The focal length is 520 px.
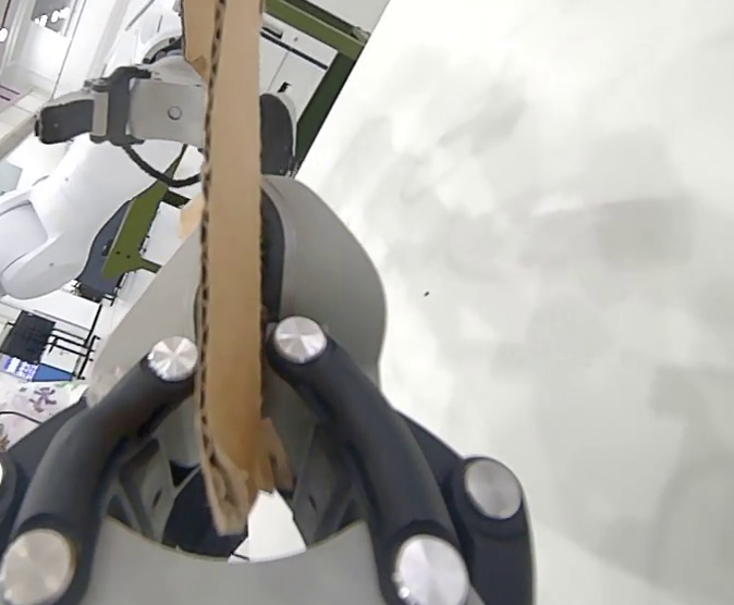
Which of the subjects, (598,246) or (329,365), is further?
(598,246)

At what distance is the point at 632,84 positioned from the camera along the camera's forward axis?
0.265 m

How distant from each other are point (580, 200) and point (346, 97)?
1.289 feet

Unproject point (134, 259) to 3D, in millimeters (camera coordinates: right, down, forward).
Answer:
(-485, -88, 1031)

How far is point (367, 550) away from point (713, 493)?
17.5 cm

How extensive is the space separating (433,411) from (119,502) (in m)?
0.271

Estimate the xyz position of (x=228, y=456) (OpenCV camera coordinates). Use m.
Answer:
(-0.022, 0.024, 0.085)

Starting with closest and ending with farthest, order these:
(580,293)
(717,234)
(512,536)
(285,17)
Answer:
(512,536), (717,234), (580,293), (285,17)

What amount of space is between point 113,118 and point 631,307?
0.276 meters

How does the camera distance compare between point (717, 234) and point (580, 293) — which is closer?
point (717, 234)

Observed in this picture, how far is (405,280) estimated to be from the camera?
0.395m

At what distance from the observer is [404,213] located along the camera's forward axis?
1.379 ft

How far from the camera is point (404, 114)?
462mm

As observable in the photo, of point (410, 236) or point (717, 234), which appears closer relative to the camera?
point (717, 234)

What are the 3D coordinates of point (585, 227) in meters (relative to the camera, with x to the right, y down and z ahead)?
(0.106, -0.038, 0.271)

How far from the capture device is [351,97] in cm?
58.2

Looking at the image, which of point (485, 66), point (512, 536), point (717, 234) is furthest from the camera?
point (485, 66)

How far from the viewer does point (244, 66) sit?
3.41 inches

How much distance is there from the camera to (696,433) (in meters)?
0.207

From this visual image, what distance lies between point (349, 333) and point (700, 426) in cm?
16.2

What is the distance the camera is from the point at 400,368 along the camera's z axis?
0.373 meters

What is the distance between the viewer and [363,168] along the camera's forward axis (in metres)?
0.506

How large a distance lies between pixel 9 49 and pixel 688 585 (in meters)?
7.147
